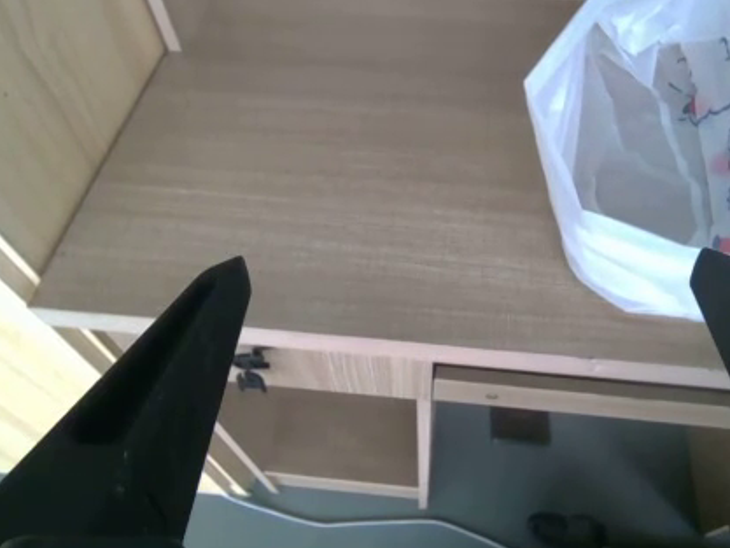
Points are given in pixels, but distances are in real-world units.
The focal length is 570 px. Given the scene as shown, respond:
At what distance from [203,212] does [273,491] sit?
2.218ft

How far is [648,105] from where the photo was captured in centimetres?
53.7

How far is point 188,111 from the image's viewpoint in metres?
0.57

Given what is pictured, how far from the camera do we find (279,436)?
38.00 inches

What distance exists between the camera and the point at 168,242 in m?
0.48

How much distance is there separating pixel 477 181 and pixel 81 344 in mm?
373

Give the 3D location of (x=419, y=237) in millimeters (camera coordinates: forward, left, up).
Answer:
(470, -44, 29)

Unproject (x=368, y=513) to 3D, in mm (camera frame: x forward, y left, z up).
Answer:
(1008, -6, -421)

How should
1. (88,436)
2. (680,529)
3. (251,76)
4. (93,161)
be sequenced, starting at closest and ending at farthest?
(88,436)
(93,161)
(251,76)
(680,529)

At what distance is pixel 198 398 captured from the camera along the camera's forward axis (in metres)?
0.11

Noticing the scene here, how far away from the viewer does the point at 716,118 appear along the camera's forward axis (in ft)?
1.62

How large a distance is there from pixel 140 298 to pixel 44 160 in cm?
13.3

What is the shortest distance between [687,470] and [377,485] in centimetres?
57.3

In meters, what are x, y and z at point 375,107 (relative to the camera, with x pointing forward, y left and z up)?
(0.565, -0.011, 0.158)

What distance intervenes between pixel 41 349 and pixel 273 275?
0.795ft

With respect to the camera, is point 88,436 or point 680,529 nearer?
point 88,436

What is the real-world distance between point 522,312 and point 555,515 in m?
0.71

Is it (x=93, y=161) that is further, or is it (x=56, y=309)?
(x=93, y=161)

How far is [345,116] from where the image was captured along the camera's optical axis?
0.56 meters

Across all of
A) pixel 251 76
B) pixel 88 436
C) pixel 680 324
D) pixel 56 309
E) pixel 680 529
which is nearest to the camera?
pixel 88 436

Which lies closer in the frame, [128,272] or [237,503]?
[128,272]

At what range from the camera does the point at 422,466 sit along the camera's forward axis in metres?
0.78

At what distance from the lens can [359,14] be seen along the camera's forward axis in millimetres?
657
